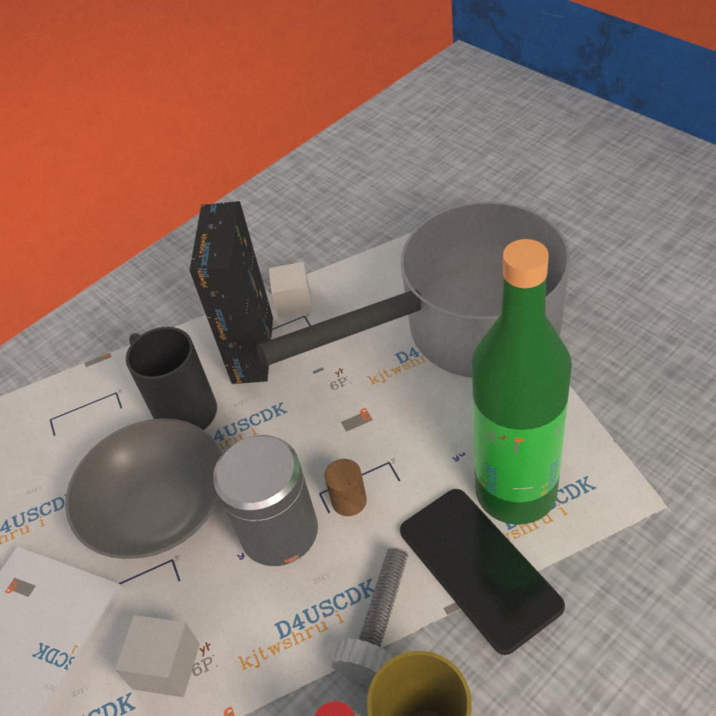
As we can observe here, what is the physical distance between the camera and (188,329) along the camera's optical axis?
3.267ft

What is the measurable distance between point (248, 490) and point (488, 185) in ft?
1.85

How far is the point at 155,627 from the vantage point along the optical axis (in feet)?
2.35

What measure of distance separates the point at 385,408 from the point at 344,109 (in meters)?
1.59

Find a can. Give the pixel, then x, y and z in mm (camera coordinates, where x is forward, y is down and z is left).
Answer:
[266, 500], at (709, 116, 74)

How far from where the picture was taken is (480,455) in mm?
741

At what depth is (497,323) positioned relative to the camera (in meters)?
0.64

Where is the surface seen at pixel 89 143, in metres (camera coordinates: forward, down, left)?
(2.353, -0.581, 0.726)

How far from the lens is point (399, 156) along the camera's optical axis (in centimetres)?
115.7

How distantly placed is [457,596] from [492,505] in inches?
3.47

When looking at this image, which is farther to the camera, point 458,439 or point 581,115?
point 581,115

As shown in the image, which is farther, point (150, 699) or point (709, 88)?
point (709, 88)

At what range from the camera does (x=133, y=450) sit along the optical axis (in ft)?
2.86

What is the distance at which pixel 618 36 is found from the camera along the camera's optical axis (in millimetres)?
1104

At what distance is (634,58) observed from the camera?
1.11 m

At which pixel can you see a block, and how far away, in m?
[157, 656], 0.701 m

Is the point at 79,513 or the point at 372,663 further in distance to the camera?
the point at 79,513

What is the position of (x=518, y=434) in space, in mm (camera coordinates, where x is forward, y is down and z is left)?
(681, 60, -126)

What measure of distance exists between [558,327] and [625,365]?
77mm
